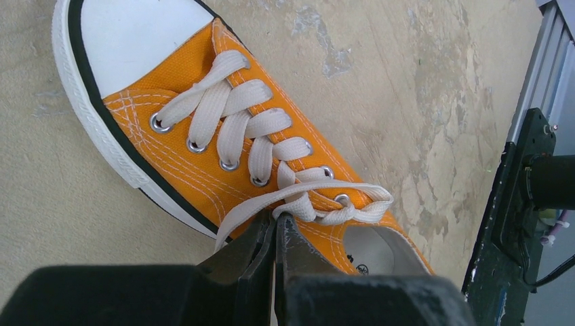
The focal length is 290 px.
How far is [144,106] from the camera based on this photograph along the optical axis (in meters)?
0.12

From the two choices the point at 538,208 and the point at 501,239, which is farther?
the point at 538,208

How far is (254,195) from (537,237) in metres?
0.40

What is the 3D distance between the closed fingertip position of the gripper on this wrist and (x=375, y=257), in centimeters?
8.7

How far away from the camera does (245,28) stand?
0.614ft

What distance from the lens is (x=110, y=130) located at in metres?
0.12

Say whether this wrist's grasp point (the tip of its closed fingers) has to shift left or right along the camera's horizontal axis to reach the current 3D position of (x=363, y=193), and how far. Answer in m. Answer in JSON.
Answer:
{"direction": "right", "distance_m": 0.043}

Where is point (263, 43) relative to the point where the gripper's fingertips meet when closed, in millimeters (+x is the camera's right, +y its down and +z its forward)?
(-11, -106, 45)

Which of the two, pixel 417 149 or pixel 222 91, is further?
pixel 417 149

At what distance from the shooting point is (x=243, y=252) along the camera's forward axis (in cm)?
8.7

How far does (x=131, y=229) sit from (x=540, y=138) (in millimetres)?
475

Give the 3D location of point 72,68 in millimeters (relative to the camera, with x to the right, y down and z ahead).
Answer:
(-86, -38, 112)

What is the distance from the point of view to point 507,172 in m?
0.35

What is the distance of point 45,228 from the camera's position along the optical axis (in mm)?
132

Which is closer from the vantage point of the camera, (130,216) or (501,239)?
(130,216)

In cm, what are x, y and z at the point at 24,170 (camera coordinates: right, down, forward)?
(-12.0, 0.2, 12.9)

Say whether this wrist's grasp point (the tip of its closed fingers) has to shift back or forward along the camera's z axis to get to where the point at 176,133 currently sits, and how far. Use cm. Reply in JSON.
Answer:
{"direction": "back", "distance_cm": 2.1}

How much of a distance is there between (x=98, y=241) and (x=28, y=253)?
2.6 cm

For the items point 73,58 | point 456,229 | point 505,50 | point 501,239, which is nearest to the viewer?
point 73,58

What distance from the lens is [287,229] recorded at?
4.34 inches

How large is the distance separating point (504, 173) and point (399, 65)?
0.671 ft

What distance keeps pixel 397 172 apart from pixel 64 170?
23.0 cm

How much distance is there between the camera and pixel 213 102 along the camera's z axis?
0.13 metres

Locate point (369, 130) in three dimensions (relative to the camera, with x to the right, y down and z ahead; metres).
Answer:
(0.063, -0.029, 0.238)

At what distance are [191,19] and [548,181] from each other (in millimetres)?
397

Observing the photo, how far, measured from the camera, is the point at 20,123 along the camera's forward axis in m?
0.13

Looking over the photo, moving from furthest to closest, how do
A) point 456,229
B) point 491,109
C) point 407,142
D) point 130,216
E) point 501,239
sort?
point 491,109, point 501,239, point 456,229, point 407,142, point 130,216
